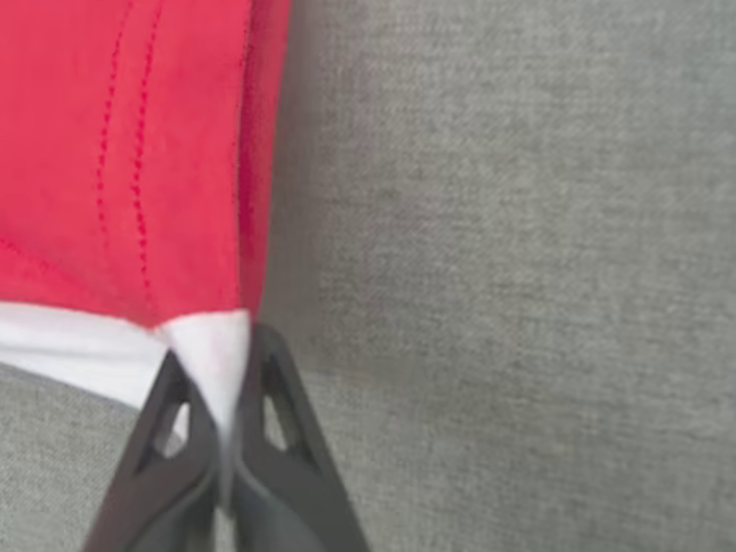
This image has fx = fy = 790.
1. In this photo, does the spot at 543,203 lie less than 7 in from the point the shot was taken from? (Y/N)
Y.
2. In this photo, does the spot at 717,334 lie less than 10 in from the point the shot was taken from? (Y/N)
Y.
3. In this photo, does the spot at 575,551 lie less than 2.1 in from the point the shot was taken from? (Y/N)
N.
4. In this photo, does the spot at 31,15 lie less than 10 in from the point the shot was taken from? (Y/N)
Y.
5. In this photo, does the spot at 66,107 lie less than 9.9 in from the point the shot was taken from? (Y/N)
Y.
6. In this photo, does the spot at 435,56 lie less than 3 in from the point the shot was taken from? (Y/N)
N.
